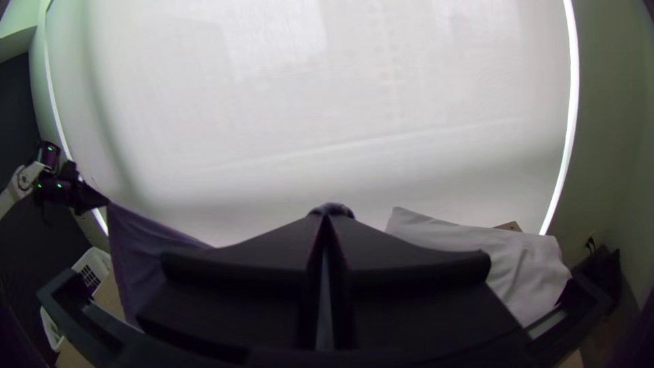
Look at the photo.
camera to point (233, 45) distance pls
Measure in cm. Tell me briefly.
About 38.6 centimetres from the camera.
Guess how far point (441, 231) is from the lens. Measure in cm. Tell me briefly.
It's 31.2 centimetres away.
What's the distance to point (429, 225) from the camera position (cm)? Tell me briefly.
Estimated at 33.7 centimetres.
Judging from the image, how far is point (315, 152) from point (466, 61) (cm)? Tell me briefly.
approx 35.1 centimetres
At what distance from the camera does point (236, 230) appear (cm)? Tell me briefly.
Maybe 57.6 centimetres.
